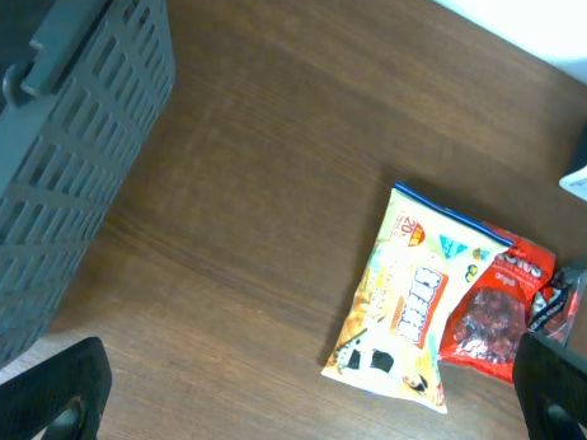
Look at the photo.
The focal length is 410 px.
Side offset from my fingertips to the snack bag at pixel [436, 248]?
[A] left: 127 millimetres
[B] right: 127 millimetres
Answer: [B] right: 127 millimetres
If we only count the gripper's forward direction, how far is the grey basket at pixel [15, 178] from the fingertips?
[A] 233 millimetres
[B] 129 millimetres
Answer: [B] 129 millimetres
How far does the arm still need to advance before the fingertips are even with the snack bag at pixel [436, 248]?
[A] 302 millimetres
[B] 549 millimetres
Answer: [A] 302 millimetres
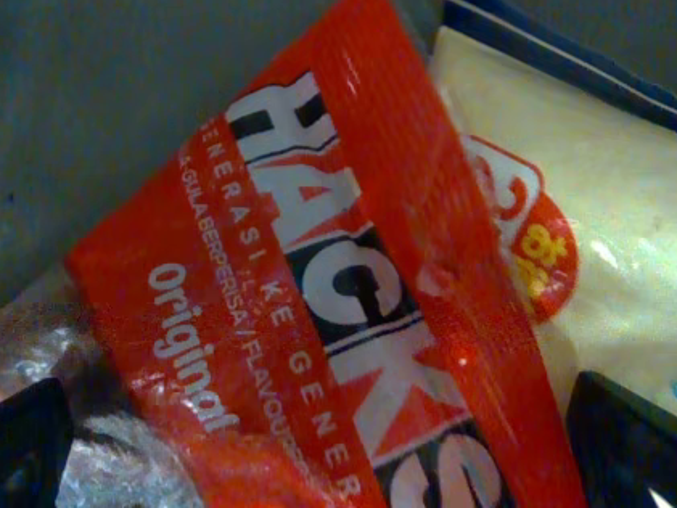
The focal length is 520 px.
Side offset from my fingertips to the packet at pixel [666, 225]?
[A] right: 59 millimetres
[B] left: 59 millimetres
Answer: [A] right: 59 millimetres
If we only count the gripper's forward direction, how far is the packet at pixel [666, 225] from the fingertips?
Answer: 8 millimetres.
